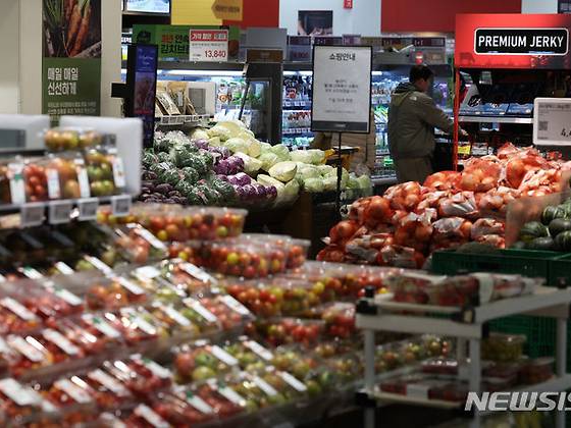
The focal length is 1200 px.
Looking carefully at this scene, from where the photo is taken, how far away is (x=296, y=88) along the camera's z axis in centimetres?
1410

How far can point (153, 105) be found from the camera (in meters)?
8.02

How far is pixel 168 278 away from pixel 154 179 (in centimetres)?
513

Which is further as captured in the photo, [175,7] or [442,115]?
[175,7]

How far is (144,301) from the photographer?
12.5ft

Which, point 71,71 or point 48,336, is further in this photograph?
point 71,71

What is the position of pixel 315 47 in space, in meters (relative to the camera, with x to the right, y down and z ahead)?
(0.25, -1.39, 10.00)

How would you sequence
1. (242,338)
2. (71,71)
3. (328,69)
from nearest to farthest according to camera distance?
(242,338) → (71,71) → (328,69)

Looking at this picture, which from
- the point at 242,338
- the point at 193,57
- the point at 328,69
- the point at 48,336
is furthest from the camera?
the point at 193,57

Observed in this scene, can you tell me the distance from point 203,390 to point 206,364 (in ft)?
0.45

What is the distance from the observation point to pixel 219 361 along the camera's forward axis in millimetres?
3800

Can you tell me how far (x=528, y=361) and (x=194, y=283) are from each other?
4.15 feet

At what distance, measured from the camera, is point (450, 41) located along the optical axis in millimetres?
20603

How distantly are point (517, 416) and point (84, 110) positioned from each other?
4133mm

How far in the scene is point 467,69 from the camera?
11.9 meters

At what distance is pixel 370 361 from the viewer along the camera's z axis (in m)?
3.97

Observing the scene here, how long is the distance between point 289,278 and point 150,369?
35.6 inches

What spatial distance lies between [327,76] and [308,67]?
3.87m

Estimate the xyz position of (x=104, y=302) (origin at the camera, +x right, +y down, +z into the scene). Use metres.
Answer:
(-0.56, 0.27, 3.70)

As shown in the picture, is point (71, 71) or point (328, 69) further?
point (328, 69)

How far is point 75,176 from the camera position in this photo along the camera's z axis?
384cm

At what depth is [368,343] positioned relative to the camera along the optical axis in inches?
156

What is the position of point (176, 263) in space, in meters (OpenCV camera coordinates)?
(-0.38, 0.17, 4.16)
